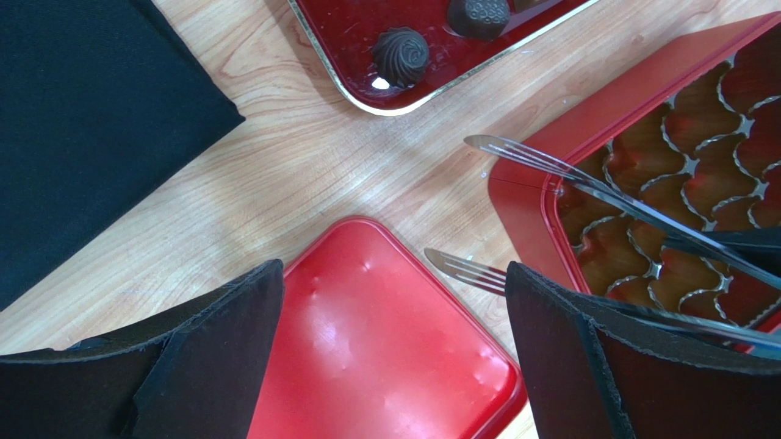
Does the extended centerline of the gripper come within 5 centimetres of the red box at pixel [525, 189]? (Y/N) N
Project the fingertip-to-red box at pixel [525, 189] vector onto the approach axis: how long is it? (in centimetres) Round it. 7 centimetres
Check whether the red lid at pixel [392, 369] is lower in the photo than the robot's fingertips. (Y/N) Y
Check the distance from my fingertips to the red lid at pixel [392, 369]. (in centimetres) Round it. 12 centimetres
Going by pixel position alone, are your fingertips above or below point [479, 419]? above
